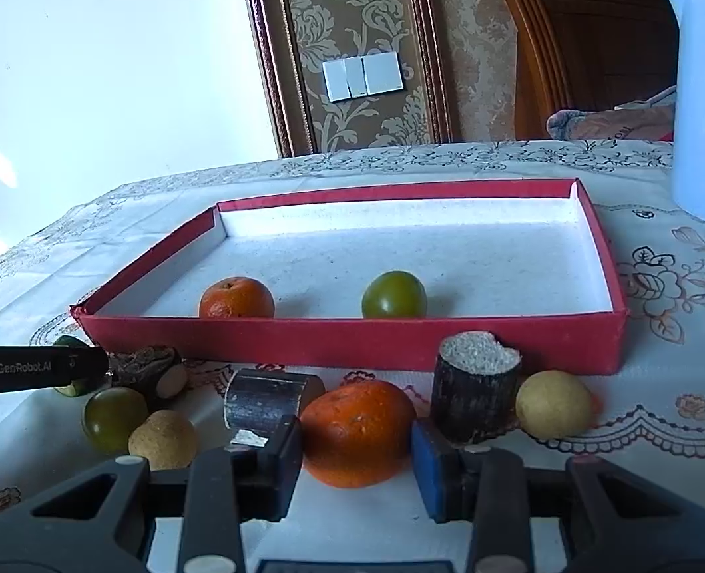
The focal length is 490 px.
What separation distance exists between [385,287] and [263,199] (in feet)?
0.714

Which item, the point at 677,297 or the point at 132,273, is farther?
the point at 132,273

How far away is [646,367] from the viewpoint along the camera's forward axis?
0.665ft

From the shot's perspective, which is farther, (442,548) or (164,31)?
(164,31)

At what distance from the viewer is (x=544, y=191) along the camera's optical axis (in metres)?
0.353

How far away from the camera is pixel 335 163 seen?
666 millimetres

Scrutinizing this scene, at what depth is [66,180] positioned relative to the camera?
92.6 centimetres

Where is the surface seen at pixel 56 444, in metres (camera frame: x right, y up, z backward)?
(-0.161, -0.084, -0.225)

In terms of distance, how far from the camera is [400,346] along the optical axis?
8.92 inches

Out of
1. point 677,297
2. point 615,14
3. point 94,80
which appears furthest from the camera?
point 615,14

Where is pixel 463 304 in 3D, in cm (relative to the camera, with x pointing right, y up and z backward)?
(6.3, -1.0, -27.9)

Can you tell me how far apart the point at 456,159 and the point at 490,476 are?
55.6cm

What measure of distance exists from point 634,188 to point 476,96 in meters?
0.872

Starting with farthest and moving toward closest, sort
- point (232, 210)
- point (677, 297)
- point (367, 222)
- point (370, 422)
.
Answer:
point (232, 210) → point (367, 222) → point (677, 297) → point (370, 422)

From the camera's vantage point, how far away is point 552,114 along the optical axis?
1106 millimetres

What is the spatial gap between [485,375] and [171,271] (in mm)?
290

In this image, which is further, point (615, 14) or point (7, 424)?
point (615, 14)

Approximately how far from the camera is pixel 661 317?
234 millimetres

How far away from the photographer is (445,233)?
37.1 centimetres

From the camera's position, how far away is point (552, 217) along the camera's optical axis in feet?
1.169

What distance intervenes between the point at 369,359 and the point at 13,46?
1.062 m

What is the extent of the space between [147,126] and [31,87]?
11.30 inches

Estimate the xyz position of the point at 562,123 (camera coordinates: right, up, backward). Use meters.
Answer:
(0.505, 0.398, -1.081)
